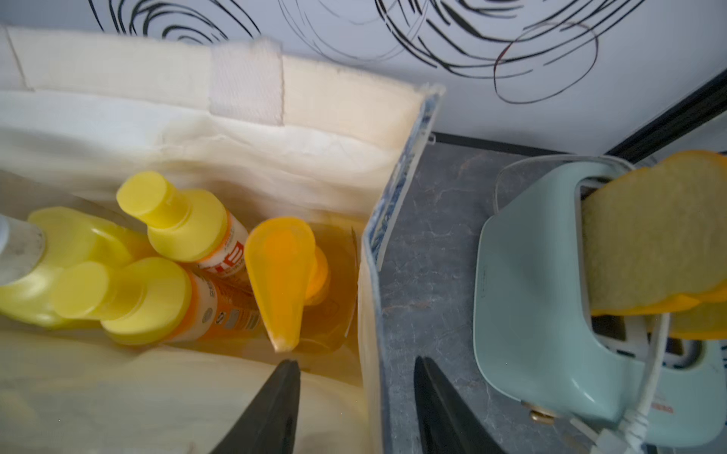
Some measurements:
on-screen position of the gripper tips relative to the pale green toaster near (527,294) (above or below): below
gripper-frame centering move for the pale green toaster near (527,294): right: 16.7cm and down: 8.0cm
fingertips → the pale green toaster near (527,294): 22.9cm
